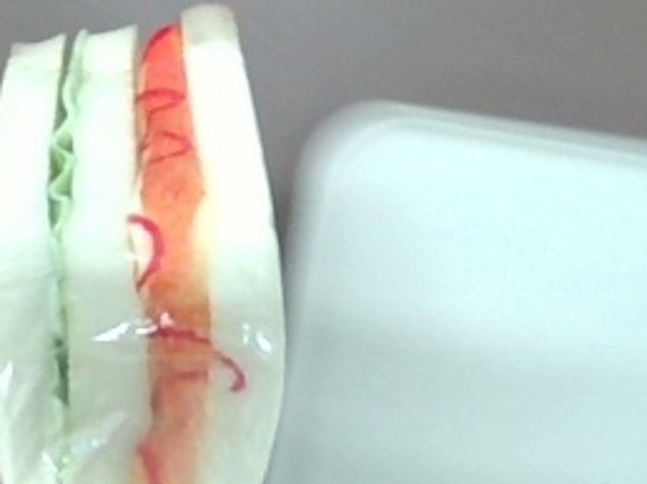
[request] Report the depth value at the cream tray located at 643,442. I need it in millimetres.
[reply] 434 mm from the camera.
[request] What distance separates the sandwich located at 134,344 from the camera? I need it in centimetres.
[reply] 15.6 cm or so.
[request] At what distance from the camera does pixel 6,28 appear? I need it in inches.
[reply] It's 15.2 in away.
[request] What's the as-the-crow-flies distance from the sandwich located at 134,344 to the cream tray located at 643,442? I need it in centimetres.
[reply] I get 33.0 cm.
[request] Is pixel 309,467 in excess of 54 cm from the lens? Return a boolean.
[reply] false
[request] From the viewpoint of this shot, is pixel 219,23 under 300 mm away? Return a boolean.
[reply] true
